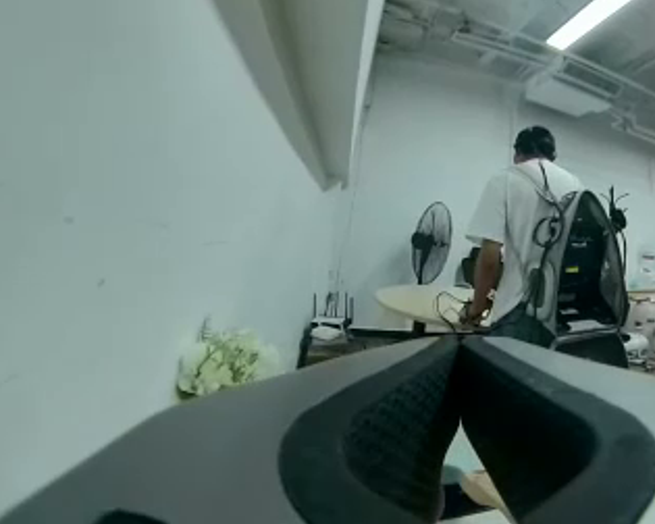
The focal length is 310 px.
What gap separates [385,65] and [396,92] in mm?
332

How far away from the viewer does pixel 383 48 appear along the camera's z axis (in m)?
2.80

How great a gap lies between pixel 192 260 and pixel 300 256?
3.794 ft

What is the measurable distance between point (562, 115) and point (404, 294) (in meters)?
3.09

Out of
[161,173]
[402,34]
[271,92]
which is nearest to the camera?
[161,173]

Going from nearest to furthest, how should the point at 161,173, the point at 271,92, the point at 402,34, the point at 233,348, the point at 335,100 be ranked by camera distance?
the point at 161,173 < the point at 233,348 < the point at 271,92 < the point at 335,100 < the point at 402,34

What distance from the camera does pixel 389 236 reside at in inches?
120.44

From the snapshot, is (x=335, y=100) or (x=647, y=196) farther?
(x=647, y=196)

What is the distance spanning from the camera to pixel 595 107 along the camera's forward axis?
225.8 centimetres

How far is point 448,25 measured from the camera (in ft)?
7.08

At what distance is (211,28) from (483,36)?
3019 millimetres

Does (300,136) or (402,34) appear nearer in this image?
(300,136)

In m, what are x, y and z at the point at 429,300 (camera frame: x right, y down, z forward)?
(0.553, 0.231, 1.728)

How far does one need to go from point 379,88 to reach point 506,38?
1.40m

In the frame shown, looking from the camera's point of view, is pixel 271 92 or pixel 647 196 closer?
pixel 271 92

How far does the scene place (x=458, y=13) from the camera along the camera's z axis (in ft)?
6.15

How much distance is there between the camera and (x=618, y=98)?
7.166 ft

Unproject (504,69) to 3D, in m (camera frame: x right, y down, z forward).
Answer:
(1.830, -2.109, 2.620)

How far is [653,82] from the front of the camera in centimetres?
195.9

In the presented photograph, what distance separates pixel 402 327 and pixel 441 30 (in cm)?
295.6

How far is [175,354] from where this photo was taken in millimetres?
433

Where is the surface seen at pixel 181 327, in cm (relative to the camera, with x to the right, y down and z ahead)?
(-19.6, 9.0, 44.6)

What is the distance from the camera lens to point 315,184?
1711mm
